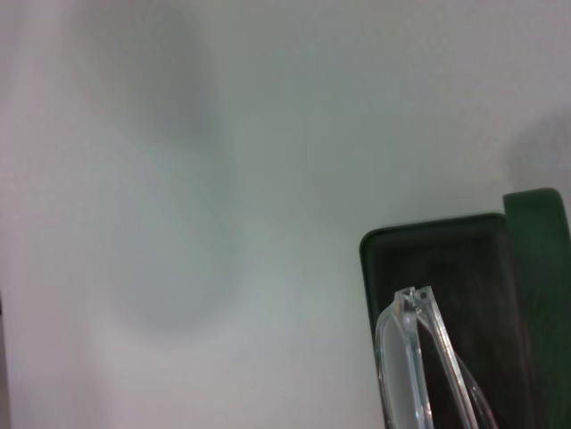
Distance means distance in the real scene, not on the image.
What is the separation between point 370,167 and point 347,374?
0.309ft

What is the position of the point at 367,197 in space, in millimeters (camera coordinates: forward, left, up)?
(250, -35, 8)

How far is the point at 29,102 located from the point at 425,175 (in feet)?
0.651

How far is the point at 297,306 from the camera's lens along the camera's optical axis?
0.246 meters

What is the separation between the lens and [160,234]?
25.8cm

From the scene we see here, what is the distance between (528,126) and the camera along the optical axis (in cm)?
24.7

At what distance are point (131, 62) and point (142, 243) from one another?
91 mm

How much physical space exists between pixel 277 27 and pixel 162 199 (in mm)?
101

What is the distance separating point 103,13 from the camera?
27.7 cm

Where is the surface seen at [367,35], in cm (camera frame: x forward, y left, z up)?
(26.1, -3.6, 8.7)

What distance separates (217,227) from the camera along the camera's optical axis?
25.5 centimetres

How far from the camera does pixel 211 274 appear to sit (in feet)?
0.828

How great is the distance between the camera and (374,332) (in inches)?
9.50

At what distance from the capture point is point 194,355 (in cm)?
24.8

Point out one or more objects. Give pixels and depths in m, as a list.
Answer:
- case (446, 269): 0.241 m
